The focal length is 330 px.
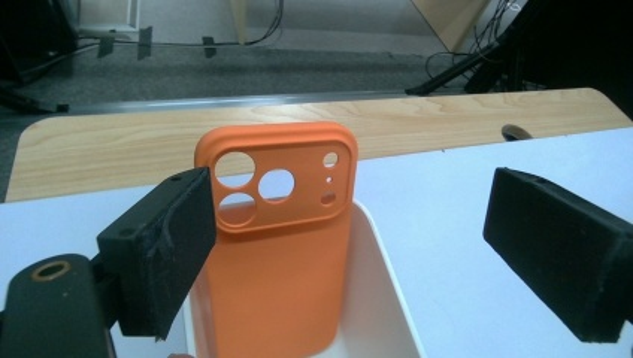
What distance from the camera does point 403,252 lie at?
28.0 cm

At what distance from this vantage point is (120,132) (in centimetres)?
30.4

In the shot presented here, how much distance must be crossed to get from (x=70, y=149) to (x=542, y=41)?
1.612m

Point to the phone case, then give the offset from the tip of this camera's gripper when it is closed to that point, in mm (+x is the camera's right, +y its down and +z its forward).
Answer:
[279,246], offset (-28, 32, 51)

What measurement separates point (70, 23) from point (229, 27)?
63.6 cm

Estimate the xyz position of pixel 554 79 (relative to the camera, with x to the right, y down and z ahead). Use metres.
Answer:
(0.982, -0.411, 1.324)

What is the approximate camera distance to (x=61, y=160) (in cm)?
27.4

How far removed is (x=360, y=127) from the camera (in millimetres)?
383

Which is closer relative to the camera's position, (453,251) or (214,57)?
(453,251)

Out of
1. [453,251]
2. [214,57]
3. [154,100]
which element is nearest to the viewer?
[453,251]

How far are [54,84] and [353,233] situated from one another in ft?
4.568

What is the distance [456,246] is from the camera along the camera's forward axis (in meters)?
0.293

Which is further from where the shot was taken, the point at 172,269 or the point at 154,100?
the point at 154,100

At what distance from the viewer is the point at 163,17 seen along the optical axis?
4.913 ft

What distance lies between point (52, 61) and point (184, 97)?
46.5 cm

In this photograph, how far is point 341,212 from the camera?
16.7 cm

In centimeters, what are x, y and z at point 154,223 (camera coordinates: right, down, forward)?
(-3.3, 0.9, 6.6)

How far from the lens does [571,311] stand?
0.070 metres
